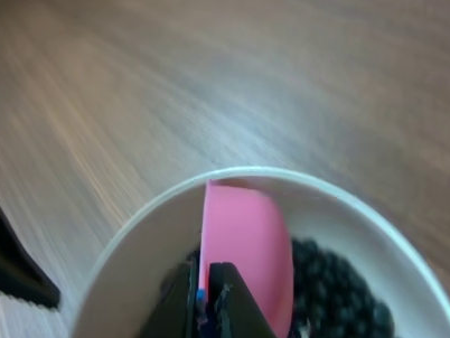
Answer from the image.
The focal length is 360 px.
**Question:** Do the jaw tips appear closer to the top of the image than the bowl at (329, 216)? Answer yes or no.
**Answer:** No.

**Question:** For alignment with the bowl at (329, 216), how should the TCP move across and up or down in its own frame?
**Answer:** Right 58mm, then down 31mm.

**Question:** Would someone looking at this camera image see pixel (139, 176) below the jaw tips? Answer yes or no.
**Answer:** No.

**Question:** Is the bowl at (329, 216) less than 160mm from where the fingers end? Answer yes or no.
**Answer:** Yes.

